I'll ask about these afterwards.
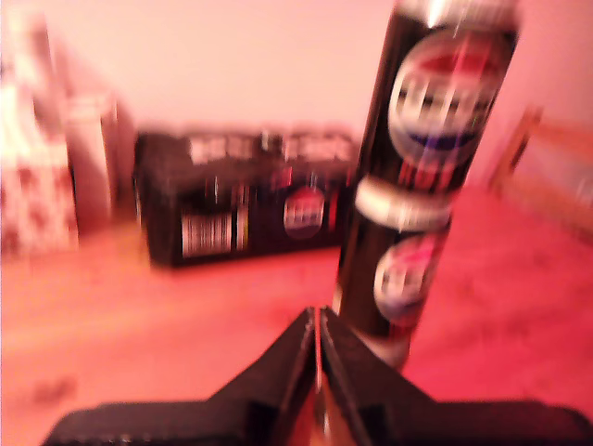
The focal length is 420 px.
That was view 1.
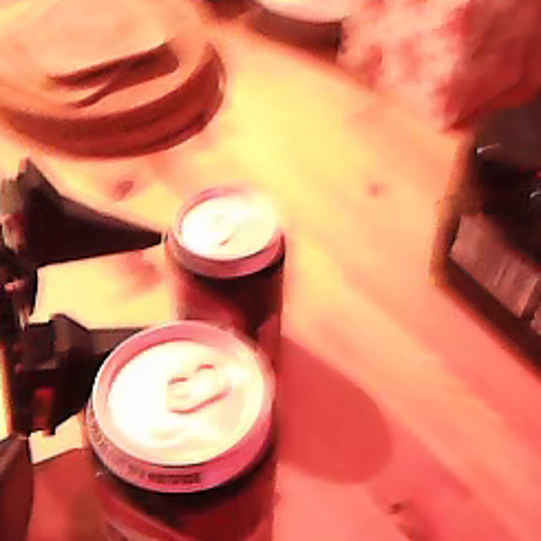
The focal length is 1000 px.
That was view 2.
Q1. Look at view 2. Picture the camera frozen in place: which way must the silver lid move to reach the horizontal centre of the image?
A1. Right

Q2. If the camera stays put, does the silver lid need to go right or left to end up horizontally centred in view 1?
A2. Left

